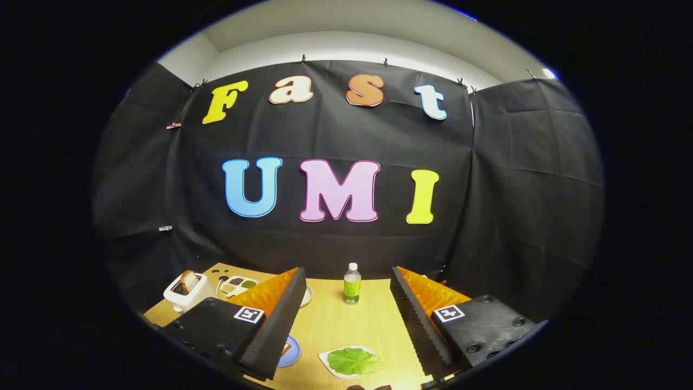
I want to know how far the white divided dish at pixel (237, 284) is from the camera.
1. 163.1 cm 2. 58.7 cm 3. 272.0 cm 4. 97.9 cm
2
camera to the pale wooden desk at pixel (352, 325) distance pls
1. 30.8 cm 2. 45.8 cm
2
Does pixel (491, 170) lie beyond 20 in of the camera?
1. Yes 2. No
1
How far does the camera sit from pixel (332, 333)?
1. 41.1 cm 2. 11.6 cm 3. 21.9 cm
1
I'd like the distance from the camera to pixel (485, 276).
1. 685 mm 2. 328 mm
1
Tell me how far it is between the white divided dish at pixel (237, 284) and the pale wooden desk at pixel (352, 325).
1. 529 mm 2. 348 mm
1
